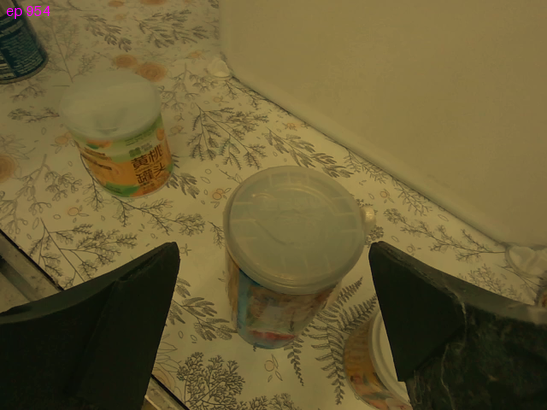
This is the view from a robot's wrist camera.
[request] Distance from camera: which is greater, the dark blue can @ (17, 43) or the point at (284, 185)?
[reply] the dark blue can @ (17, 43)
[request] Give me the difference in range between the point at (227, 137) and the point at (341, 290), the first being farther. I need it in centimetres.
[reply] 8.3 cm
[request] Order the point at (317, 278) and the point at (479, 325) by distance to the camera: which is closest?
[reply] the point at (479, 325)
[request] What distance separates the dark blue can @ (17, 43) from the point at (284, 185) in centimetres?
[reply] 38.6 cm
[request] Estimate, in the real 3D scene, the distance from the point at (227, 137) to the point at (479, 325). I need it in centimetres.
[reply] 33.2 cm
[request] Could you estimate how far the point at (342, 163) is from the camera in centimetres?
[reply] 36.7 cm
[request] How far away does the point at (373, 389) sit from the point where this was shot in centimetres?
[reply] 20.9 cm
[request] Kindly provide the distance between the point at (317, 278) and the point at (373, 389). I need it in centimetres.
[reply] 11.8 cm
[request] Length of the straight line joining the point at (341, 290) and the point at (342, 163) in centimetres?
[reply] 14.5 cm
